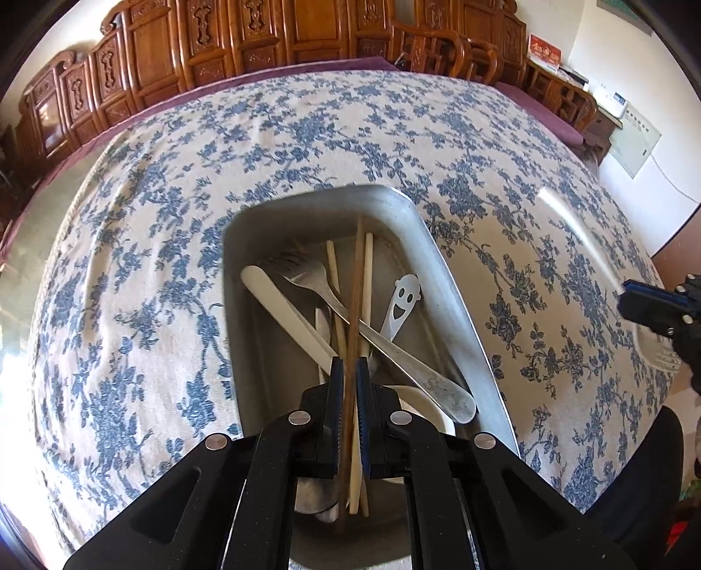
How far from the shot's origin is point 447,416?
0.134 meters

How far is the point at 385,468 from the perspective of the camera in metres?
0.065

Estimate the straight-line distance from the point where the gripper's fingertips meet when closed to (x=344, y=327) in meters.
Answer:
0.050

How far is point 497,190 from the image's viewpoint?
10.45 inches

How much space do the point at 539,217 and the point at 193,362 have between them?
0.374 m

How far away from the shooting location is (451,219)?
235 millimetres

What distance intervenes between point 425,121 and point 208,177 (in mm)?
313

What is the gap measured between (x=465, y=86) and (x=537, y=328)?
62.8 cm

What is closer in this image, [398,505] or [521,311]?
[398,505]

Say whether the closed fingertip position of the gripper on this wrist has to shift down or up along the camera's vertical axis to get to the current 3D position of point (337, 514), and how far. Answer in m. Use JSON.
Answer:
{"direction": "down", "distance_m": 0.084}

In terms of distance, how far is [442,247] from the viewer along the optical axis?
0.720 ft

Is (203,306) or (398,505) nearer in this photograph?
(398,505)

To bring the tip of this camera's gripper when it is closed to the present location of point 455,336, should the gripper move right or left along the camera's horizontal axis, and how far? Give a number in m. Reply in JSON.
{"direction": "right", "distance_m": 0.062}

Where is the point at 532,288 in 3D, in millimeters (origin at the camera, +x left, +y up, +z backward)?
(-165, 9, -204)

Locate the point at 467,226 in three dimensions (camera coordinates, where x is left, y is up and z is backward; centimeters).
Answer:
(-11.2, 6.9, -23.4)

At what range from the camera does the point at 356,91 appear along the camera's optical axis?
1.237 feet

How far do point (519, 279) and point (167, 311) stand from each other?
30.4cm

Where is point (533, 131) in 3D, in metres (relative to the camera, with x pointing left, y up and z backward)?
(-0.382, 0.347, -0.383)

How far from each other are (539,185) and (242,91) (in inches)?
21.88

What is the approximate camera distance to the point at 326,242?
20.7 centimetres

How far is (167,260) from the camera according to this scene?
8.03 inches

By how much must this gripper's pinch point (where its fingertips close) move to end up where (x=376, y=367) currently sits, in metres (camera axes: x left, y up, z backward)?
(-0.017, -0.009, -0.037)

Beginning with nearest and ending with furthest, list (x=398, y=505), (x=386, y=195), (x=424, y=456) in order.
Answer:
(x=424, y=456)
(x=398, y=505)
(x=386, y=195)

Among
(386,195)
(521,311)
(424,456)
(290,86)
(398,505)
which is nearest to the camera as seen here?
(424,456)

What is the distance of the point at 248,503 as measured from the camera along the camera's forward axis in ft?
0.150

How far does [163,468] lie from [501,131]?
2.022ft
